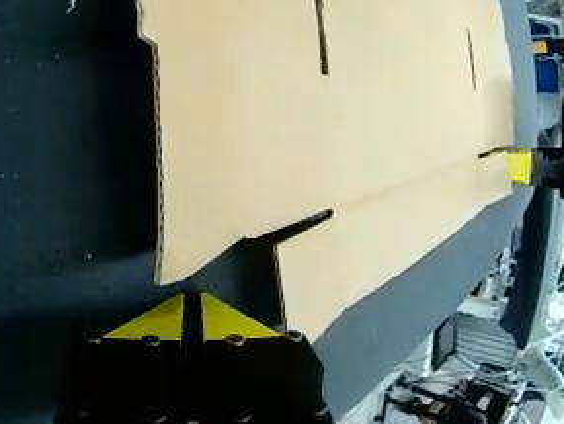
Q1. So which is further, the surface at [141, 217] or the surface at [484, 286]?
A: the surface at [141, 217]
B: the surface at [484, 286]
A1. B

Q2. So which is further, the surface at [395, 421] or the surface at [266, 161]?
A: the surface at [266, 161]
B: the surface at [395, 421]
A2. B

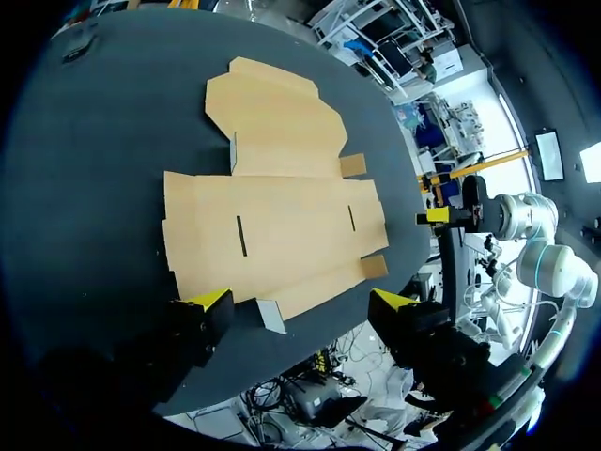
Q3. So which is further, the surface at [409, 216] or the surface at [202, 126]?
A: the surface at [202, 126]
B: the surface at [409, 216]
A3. B

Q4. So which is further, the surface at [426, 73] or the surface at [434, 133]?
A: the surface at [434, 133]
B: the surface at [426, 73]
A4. A

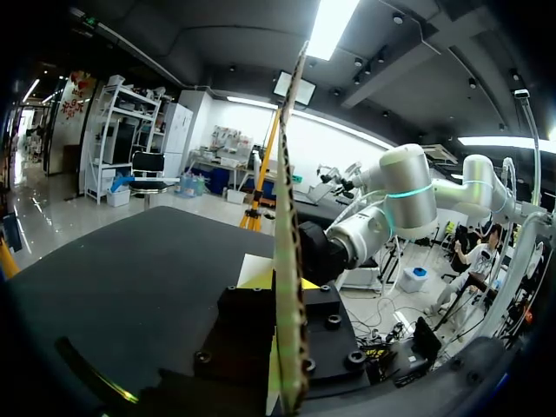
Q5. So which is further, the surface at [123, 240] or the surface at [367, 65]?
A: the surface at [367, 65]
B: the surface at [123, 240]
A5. A

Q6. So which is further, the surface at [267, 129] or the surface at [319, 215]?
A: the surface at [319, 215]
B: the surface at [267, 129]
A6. B

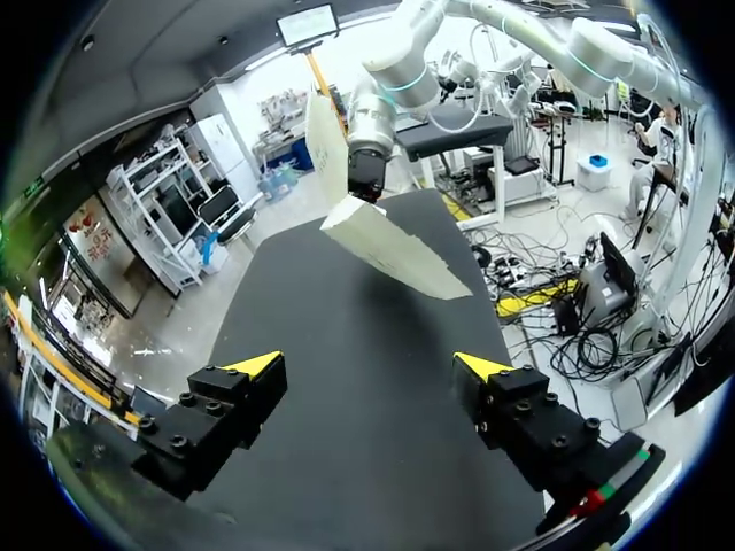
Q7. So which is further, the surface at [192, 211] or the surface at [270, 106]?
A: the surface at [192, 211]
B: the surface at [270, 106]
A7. B

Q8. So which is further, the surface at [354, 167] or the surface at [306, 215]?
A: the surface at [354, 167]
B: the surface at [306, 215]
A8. B

